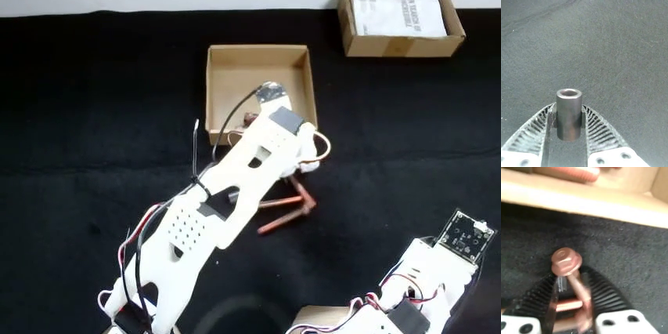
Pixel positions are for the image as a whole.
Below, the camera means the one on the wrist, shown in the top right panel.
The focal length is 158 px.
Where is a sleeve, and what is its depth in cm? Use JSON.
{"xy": [568, 116], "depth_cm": 11.7}
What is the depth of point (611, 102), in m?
0.197
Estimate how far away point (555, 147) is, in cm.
16.4
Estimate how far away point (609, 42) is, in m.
0.243
